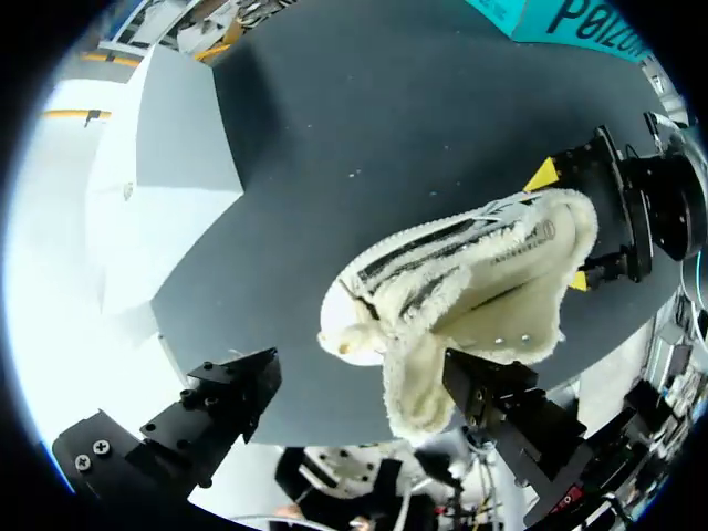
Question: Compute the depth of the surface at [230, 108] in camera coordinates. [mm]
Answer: 227 millimeters

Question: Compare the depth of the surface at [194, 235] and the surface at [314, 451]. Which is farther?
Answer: the surface at [314, 451]

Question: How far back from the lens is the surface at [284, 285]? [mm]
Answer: 251 millimeters

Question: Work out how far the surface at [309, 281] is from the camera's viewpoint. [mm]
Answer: 242 millimeters

